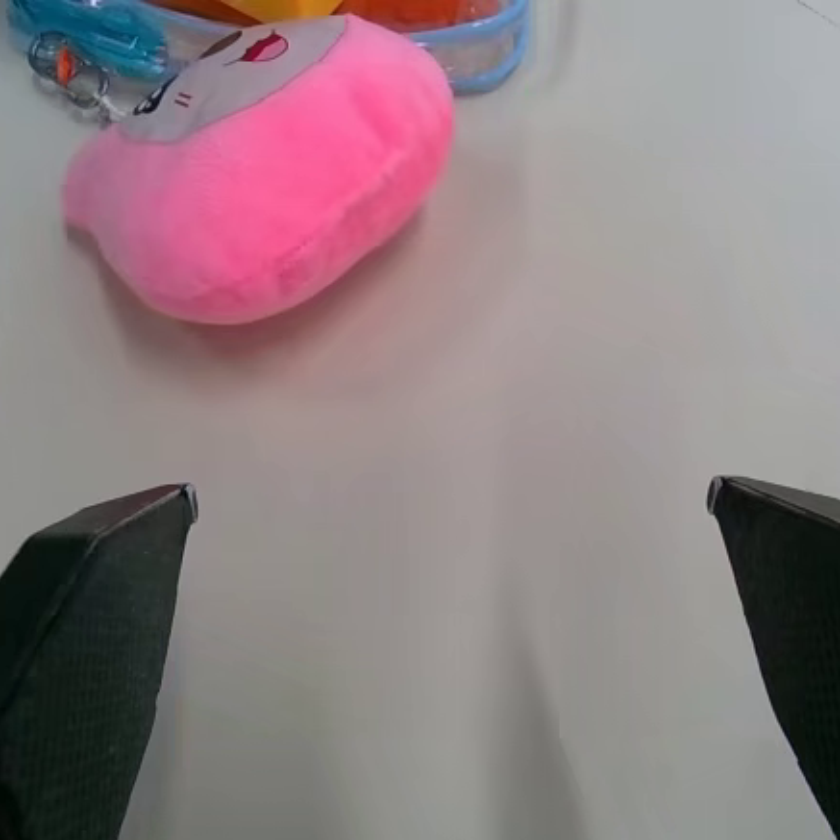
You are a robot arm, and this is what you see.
Based on the photo, the length of the pink plush toy is estimated at 0.10 meters.
The true width of the pink plush toy is 0.06 meters.
